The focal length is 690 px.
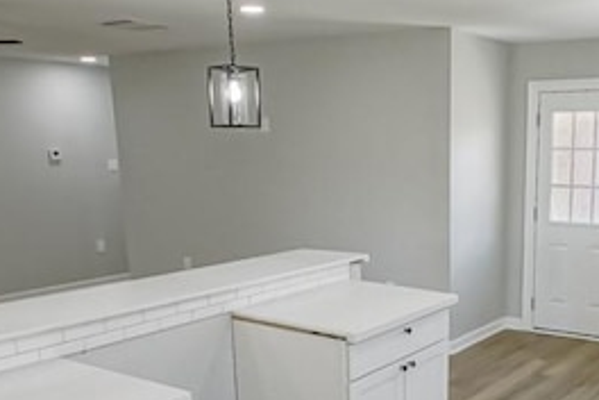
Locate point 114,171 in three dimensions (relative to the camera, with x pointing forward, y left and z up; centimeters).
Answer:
(865, 201, 27)

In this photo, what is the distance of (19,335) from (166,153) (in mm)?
4884

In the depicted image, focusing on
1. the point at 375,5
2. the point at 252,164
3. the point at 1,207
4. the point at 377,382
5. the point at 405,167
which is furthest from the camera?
the point at 1,207

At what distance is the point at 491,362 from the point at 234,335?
2.53 m

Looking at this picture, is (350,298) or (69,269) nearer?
(350,298)

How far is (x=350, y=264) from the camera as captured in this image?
11.7 feet

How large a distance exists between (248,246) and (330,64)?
1.86 m

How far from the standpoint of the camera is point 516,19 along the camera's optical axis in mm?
4305

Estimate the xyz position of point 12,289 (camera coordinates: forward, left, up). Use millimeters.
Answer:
(7838, 2834, -971)

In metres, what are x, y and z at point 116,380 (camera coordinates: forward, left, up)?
(2.23, 0.54, -0.56)

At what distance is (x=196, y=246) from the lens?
275 inches

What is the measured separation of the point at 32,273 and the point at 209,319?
5.59 meters

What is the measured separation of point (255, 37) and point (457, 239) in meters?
2.22

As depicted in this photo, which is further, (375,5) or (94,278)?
(94,278)

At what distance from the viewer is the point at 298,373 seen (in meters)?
2.77

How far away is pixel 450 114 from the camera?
479 cm

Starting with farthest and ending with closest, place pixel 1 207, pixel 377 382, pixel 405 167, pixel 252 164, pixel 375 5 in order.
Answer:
pixel 1 207, pixel 252 164, pixel 405 167, pixel 375 5, pixel 377 382

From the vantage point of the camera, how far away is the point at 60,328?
7.93 ft

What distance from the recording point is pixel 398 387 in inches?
112

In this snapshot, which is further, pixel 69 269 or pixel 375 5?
pixel 69 269

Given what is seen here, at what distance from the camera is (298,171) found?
5.88 m

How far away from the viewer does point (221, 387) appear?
2.94 metres

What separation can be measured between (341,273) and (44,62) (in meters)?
5.58
